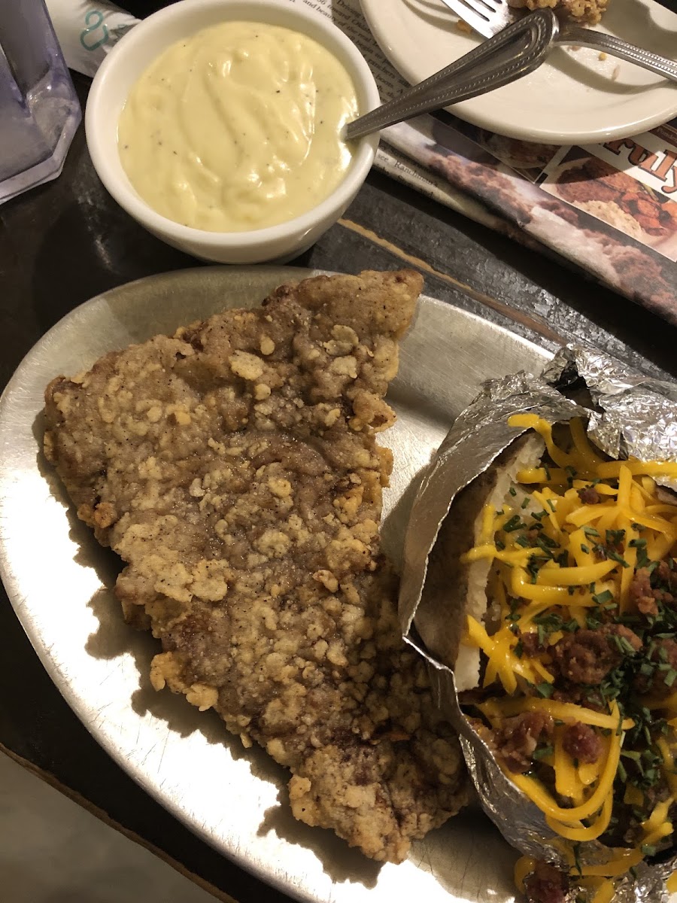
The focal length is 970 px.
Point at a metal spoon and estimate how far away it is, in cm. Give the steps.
Location: (470, 74)
Edge pixels: (346, 139), (559, 25)
Size in pixels = sqrt((559 - 346)^2 + (139 - 25)^2) = 242 px
Actual size ≈ 9.3 cm
Distance from the camera = focal length * actual size / size in pixels = 970 * 9.3 / 242 = 37.3 cm
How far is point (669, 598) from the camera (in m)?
0.320
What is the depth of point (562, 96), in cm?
44.5
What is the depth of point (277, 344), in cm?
36.4
